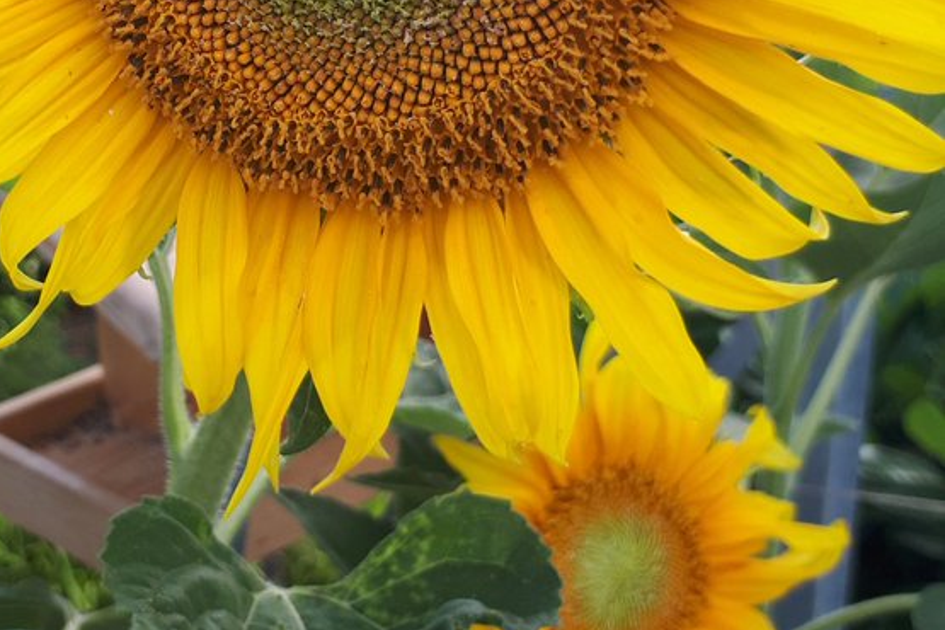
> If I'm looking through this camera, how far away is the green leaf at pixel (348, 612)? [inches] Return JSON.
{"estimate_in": 19.0}
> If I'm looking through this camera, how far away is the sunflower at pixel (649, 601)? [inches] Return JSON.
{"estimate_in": 25.2}
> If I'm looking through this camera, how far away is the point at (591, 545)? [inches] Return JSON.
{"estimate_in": 25.1}
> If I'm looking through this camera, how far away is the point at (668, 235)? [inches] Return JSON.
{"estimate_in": 18.6}
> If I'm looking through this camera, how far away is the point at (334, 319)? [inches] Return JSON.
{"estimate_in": 19.2}
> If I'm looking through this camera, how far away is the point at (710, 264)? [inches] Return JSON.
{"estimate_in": 18.2}
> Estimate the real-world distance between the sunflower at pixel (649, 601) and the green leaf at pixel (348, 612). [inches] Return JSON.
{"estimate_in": 7.5}
